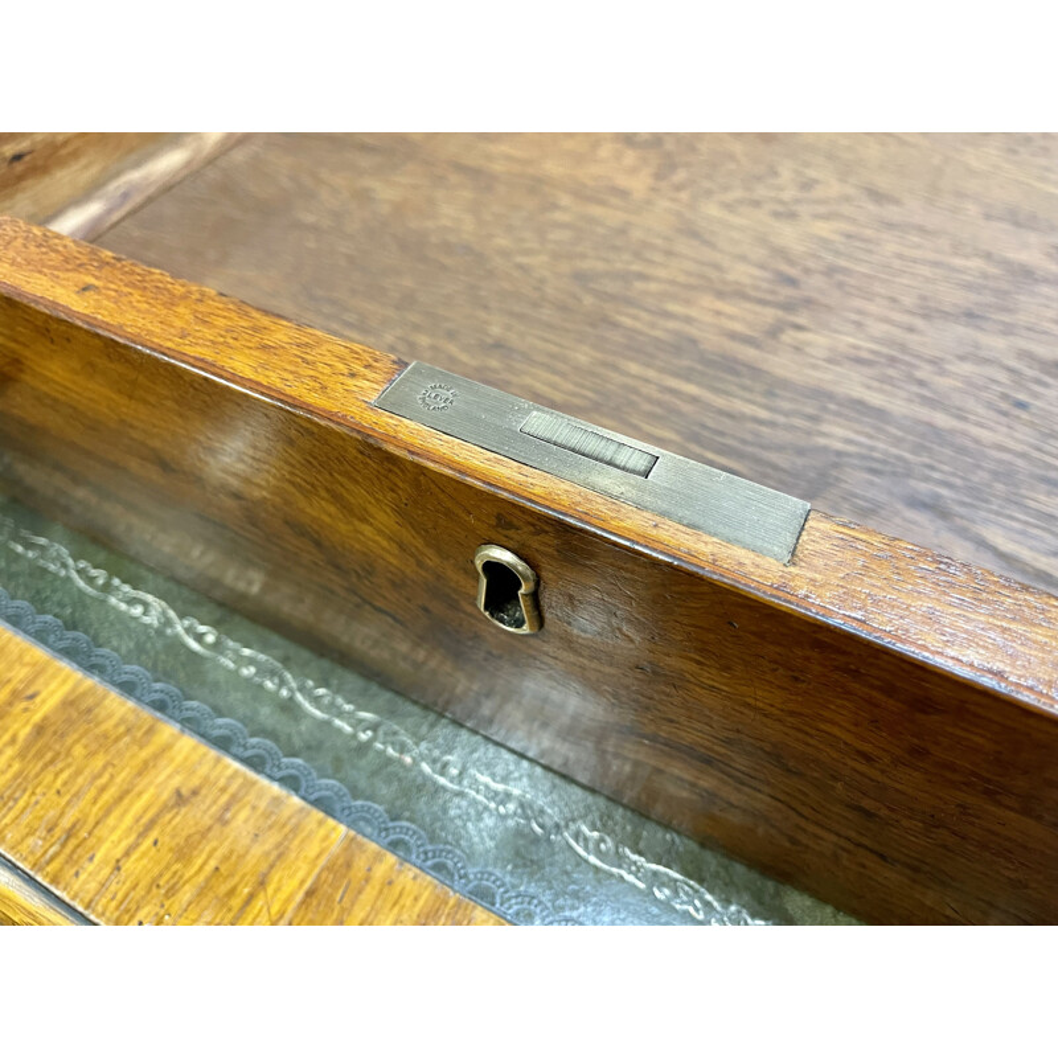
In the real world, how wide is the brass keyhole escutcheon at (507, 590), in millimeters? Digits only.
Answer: 9
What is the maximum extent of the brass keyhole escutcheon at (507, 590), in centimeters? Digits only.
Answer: 1.4
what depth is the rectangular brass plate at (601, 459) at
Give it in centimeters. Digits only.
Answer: 19.9
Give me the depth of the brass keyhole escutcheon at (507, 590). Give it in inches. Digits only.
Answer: 8.4
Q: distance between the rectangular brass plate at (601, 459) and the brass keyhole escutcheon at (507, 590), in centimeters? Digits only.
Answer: 2.6
